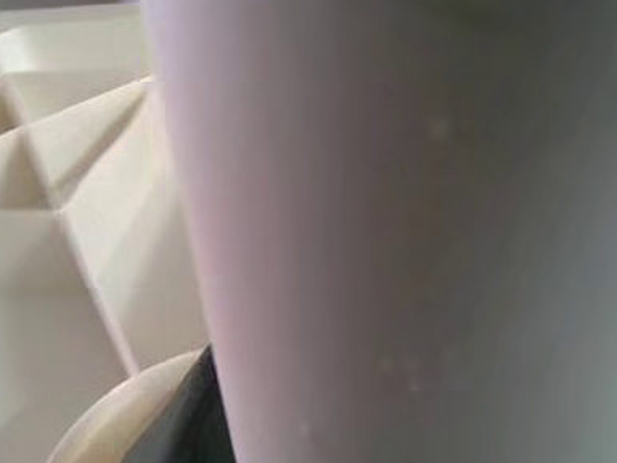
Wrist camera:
Point (15, 422) is at a depth of 7.3 inches.
Measured from the camera, point (413, 147) is 1.9 inches away.
The camera is separated from point (579, 249) by 1.9 inches.
